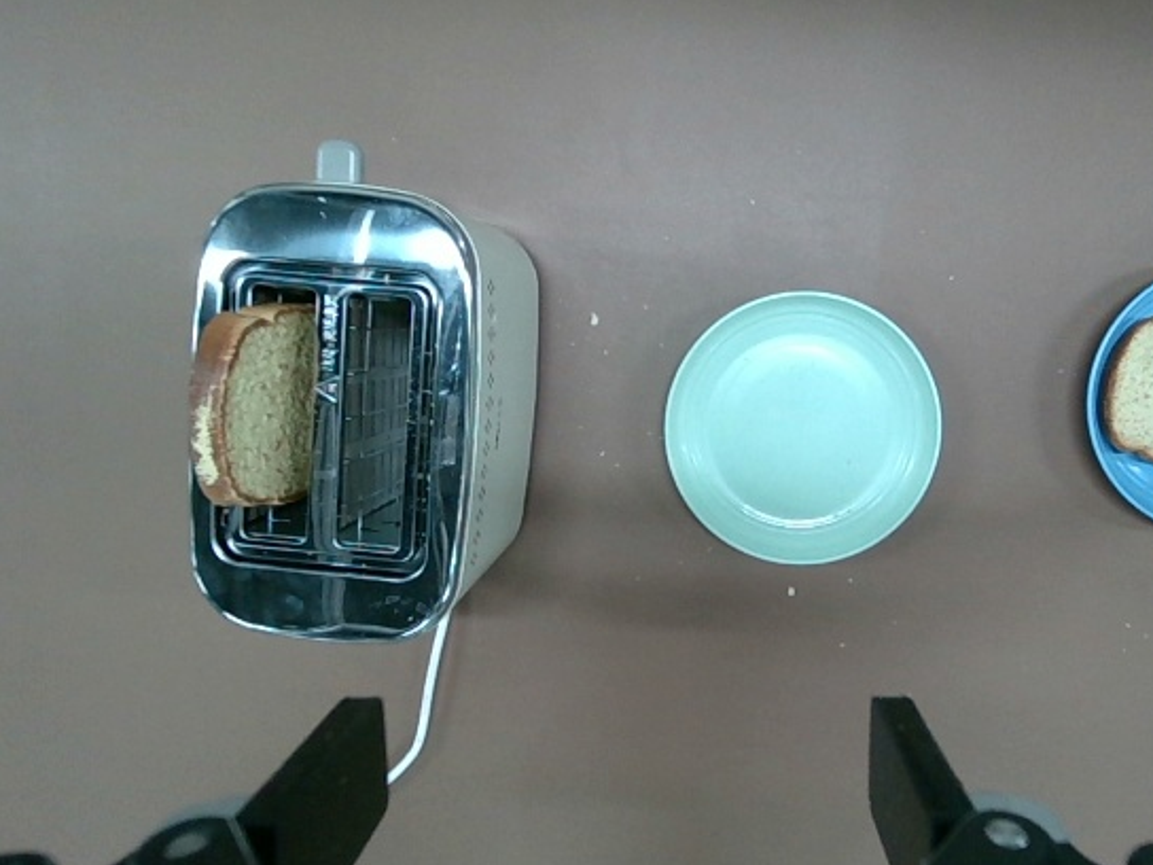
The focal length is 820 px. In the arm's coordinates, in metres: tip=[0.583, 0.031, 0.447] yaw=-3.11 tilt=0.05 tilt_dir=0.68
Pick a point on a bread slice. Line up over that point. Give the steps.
Bread slice: at (255, 372)
Spot straight below the gripper: (696, 416)
Gap right in the image ≈ -0.215 m
Gap up in the image ≈ 0.052 m
Image right, in the arm's axes = (cos(yaw), sin(yaw)) = (cos(-3.11), sin(-3.11)) = (-1.000, -0.032)
Image up, in the arm's axes = (-sin(yaw), cos(yaw)) = (0.032, -1.000)
Move = gap right · image right + gap up · image up = -0.215 · (-1.000, -0.032) + 0.052 · (0.032, -1.000) = (0.217, -0.045) m
Target = tip + move = (0.583, 0.031) + (0.217, -0.045) = (0.800, -0.014) m
Length of the move = √(0.217² + (-0.045)²) = 0.222 m
Already lined up (within 0.02 m)? 0.222 ≥ 0.02, so no
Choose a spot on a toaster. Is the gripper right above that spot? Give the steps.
Toaster: at (424, 293)
Spot straight below the gripper: (696, 416)
Gap right in the image ≈ -0.135 m
Gap up in the image ≈ 0.089 m
Image right, in the arm's axes = (cos(yaw), sin(yaw)) = (cos(-3.11), sin(-3.11)) = (-1.000, -0.032)
Image up, in the arm's axes = (-sin(yaw), cos(yaw)) = (0.032, -1.000)
Move = gap right · image right + gap up · image up = -0.135 · (-1.000, -0.032) + 0.089 · (0.032, -1.000) = (0.138, -0.085) m
Target = tip + move = (0.583, 0.031) + (0.138, -0.085) = (0.721, -0.054) m
Length of the move = √(0.138² + (-0.085)²) = 0.162 m
Lined up (within 0.02 m)? 0.162 ≥ 0.02, so no
